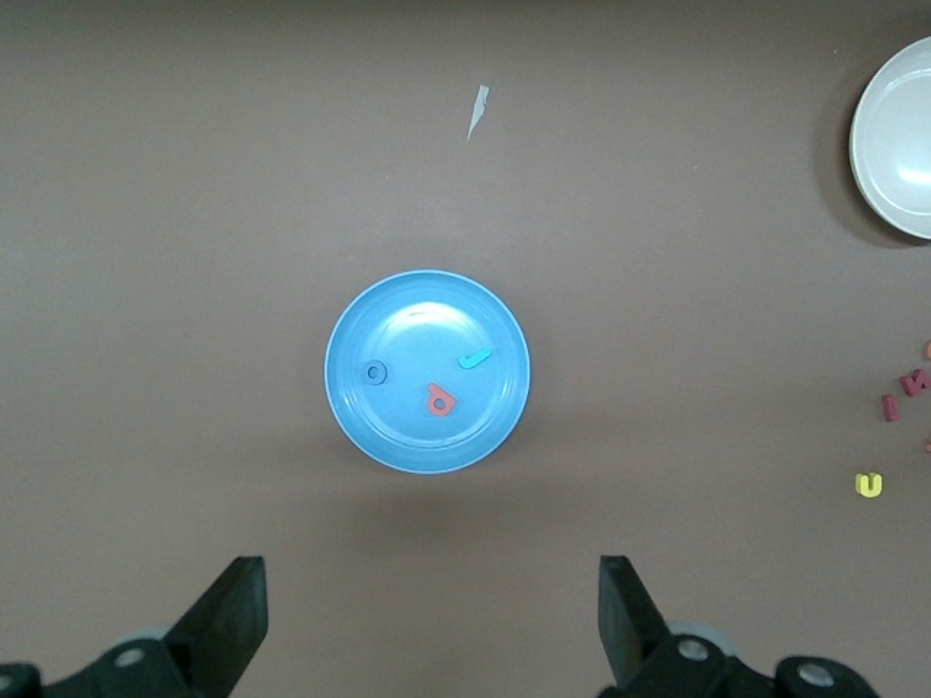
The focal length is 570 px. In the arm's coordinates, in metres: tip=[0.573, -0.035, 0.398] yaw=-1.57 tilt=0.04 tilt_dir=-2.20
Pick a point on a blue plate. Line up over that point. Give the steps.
Blue plate: pixel (415, 311)
Going straight down, the gripper lands at: (448, 374)
Gap right in the image ≈ -0.031 m
Gap up in the image ≈ 0.062 m
Image right, in the arm's axes = (cos(yaw), sin(yaw)) = (cos(-1.57), sin(-1.57)) = (0.001, -1.000)
Image up, in the arm's axes = (-sin(yaw), cos(yaw)) = (1.000, 0.001)
Move = gap right · image right + gap up · image up = -0.031 · (0.001, -1.000) + 0.062 · (1.000, 0.001) = (0.062, 0.031) m
Target = tip + move = (0.573, -0.035) + (0.062, 0.031) = (0.635, -0.004) m
Distance to move = √(0.062² + 0.031²) = 0.069 m
Lined up already (within 0.02 m)? 0.069 ≥ 0.02, so no
